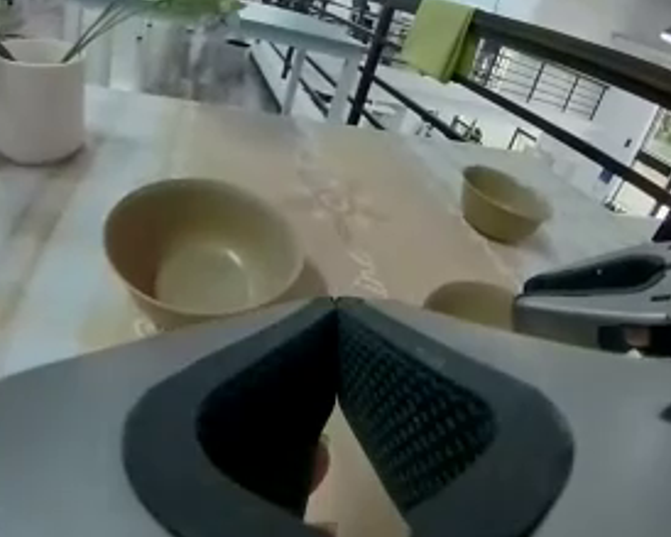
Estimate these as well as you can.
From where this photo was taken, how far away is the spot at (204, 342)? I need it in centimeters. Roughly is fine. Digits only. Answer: 9
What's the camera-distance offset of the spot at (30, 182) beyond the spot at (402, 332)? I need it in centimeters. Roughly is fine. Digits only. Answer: 14
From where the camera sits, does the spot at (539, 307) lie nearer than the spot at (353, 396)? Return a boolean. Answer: false
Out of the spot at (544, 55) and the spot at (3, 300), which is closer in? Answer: spot at (3, 300)
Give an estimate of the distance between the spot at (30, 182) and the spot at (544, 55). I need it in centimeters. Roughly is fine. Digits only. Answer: 105
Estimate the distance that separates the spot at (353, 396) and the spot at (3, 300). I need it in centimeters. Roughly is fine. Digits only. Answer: 20
